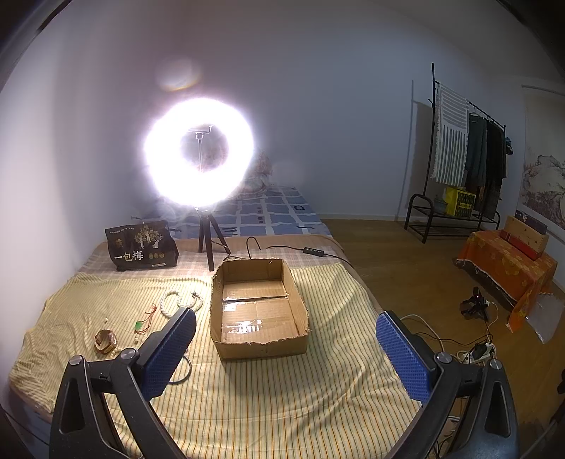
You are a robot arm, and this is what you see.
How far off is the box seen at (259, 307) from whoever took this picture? Roughly 0.48 m.
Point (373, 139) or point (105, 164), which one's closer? Point (105, 164).
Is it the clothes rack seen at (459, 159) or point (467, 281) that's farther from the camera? The clothes rack seen at (459, 159).
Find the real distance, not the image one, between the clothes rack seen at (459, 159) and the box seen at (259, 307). Roughly 2.21 m.
